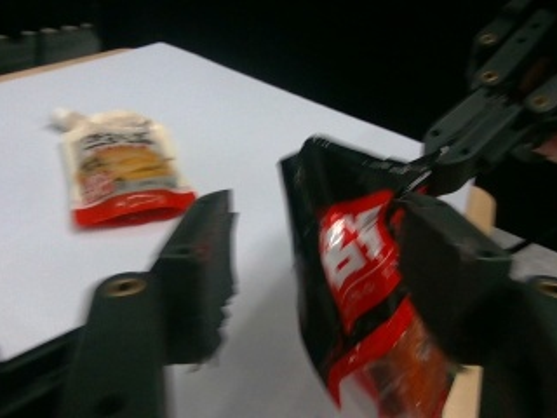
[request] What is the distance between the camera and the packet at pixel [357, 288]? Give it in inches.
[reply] About 5 inches.
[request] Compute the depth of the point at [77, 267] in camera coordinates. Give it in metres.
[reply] About 0.25 metres.
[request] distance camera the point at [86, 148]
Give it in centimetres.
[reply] About 33 centimetres.
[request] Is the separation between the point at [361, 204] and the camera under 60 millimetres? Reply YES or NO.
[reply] NO.
